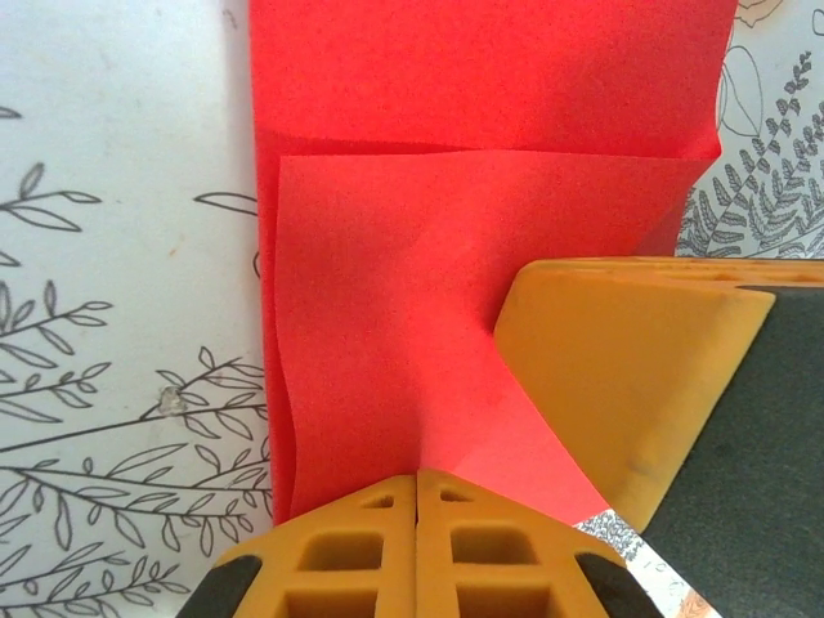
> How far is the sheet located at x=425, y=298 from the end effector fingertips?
Approx. 0.038 m
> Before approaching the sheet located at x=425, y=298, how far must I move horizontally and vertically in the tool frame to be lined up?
0.001 m to the right, then 0.037 m up
